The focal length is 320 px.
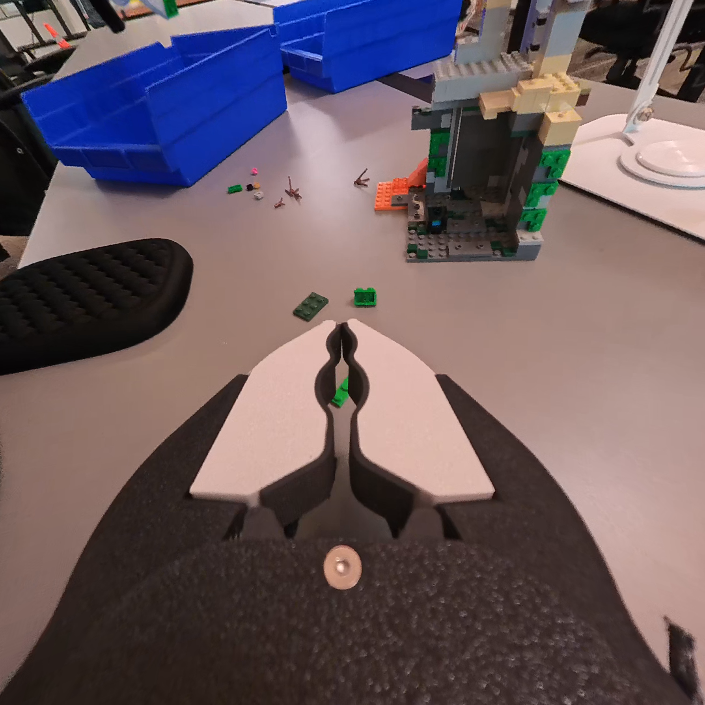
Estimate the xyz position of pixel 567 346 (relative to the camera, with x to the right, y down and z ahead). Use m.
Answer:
(0.130, -0.004, 0.198)

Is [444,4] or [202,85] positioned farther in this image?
[444,4]

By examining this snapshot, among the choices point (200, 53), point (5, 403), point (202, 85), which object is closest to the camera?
point (5, 403)

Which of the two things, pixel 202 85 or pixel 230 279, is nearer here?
pixel 230 279

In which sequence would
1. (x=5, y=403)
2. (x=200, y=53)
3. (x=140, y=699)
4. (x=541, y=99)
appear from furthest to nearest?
(x=200, y=53), (x=5, y=403), (x=541, y=99), (x=140, y=699)

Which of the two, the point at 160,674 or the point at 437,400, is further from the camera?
the point at 437,400

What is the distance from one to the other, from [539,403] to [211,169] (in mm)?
460

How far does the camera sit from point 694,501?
0.476ft

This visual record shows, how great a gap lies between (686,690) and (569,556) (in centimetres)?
12.2

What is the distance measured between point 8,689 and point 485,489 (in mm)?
78

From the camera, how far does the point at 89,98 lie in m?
0.419

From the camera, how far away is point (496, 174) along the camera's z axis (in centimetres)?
29.0

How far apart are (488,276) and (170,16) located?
47.3cm

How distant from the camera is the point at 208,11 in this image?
3.705ft

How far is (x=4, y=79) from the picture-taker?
1037mm

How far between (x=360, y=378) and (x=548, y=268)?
0.697 feet

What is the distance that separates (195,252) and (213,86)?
0.239 metres

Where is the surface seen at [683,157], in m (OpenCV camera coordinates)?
(0.290, -0.172, 0.285)

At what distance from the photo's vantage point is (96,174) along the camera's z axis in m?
0.422

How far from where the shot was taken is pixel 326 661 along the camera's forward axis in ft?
0.136

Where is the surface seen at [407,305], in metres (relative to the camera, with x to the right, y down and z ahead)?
(0.039, -0.034, 0.232)

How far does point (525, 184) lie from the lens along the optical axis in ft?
0.741

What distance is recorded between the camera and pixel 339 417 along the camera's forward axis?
185 mm
